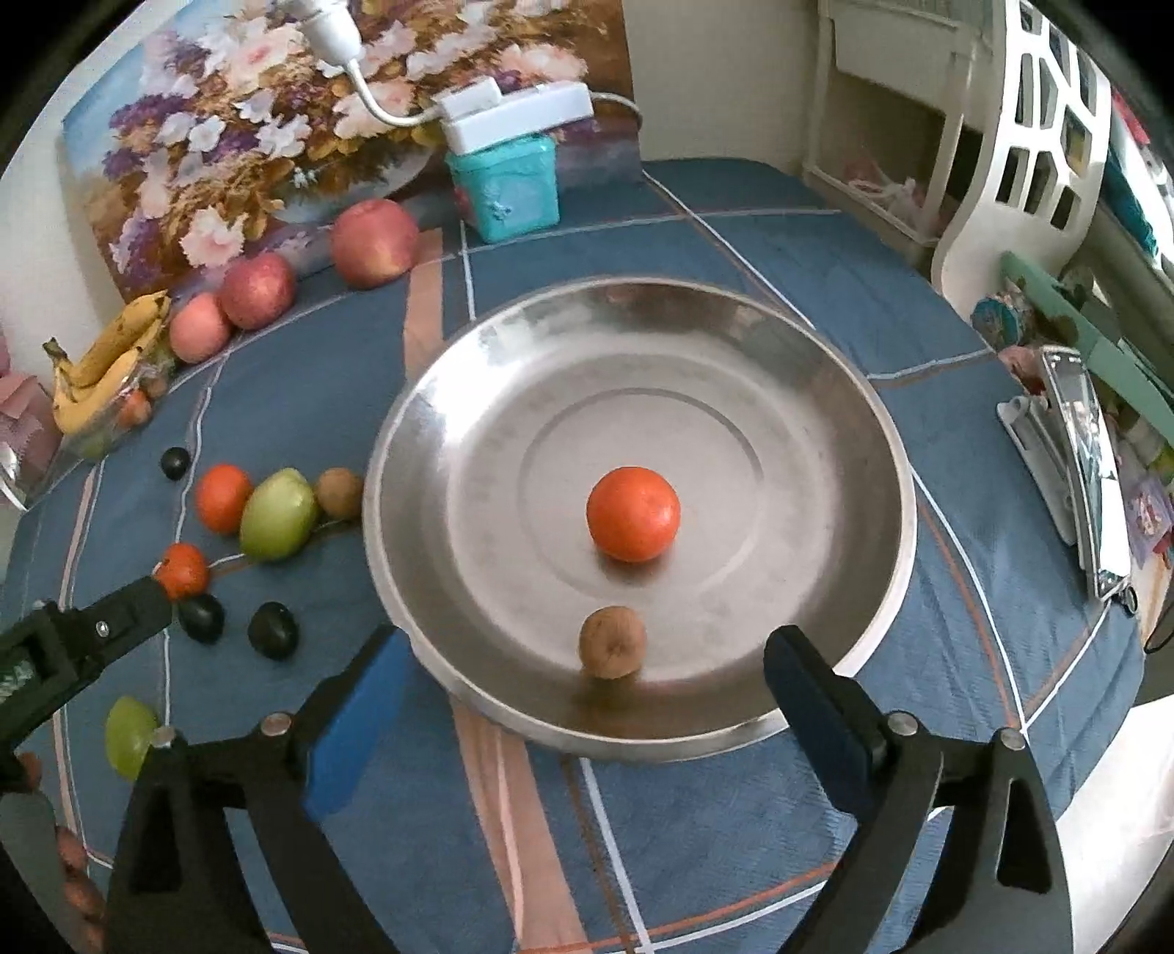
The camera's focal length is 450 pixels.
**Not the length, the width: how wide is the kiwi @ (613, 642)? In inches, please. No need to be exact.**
Maybe 1 in.

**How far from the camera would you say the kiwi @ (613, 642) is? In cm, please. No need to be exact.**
Maybe 15 cm.

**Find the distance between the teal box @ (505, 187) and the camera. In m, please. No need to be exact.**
Approximately 0.28 m.

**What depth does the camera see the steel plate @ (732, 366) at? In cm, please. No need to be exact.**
The depth is 23 cm.

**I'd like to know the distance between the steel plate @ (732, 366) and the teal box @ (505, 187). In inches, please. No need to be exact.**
Looks like 9 in.

